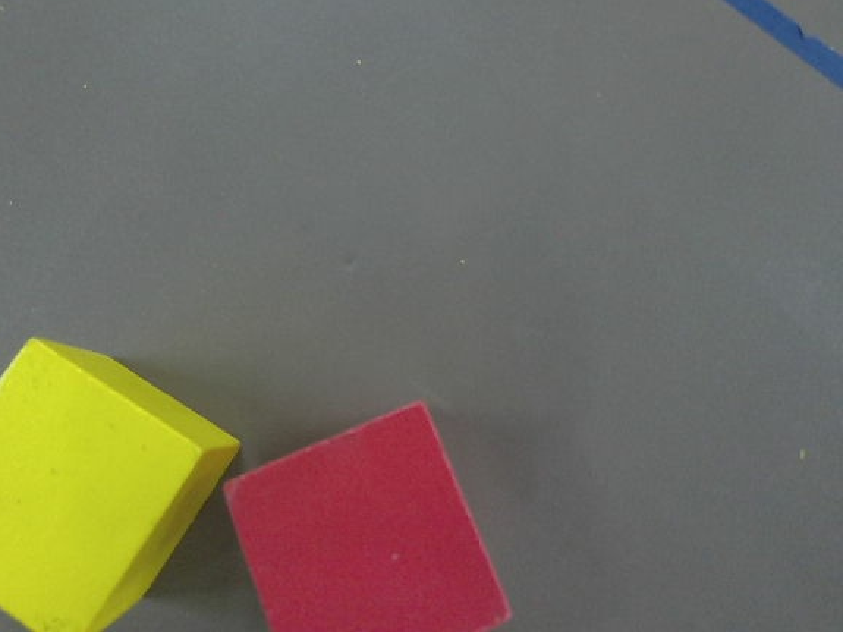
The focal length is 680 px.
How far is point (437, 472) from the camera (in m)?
0.151
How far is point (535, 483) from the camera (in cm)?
20.0
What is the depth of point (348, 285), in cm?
21.2
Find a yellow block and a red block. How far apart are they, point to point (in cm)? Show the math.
Yellow block: at (78, 474), depth: about 15.1 cm
Red block: at (359, 535), depth: about 14.8 cm
Gap across the image: about 6.4 cm
Depth gap = 15.1 - 14.8 = 0.3 cm
Total distance = sqrt(gap across the image^2 + depth gap^2) = sqrt(6.4^2 + 0.3^2) = 6.4 cm
